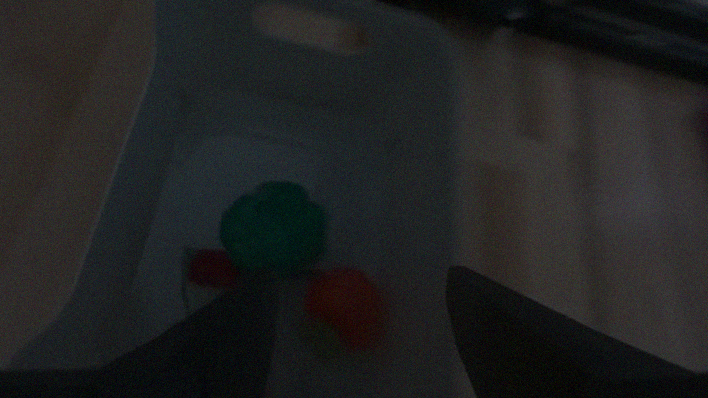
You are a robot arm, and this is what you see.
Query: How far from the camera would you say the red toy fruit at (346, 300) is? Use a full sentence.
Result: The distance between the lens and the red toy fruit at (346, 300) is 0.179 m.
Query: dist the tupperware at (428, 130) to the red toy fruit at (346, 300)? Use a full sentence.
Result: The actual distance between the tupperware at (428, 130) and the red toy fruit at (346, 300) is close to 0.093 m.
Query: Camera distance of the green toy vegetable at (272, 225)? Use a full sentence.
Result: The green toy vegetable at (272, 225) lies at roughly 0.176 m from the camera.
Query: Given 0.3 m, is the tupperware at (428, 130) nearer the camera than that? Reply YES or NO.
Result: YES
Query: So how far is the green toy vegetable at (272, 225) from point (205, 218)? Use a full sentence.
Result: The green toy vegetable at (272, 225) and point (205, 218) are 0.062 m apart.
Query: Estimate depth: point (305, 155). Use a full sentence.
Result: The depth of point (305, 155) is 0.249 m.
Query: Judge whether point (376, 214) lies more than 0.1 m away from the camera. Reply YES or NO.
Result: YES
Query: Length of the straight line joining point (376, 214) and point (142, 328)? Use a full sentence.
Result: The vector from point (376, 214) to point (142, 328) has a length of 0.138 m.
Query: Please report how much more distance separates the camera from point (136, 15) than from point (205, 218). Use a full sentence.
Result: The extra depth of point (136, 15) over point (205, 218) is 0.039 m.
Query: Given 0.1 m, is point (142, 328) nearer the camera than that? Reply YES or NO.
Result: NO
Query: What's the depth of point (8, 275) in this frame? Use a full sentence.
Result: Seen from the camera, point (8, 275) lies at a depth of 0.182 m.
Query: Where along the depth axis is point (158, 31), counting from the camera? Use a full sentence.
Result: Point (158, 31) appears at a camera distance of 0.182 m.
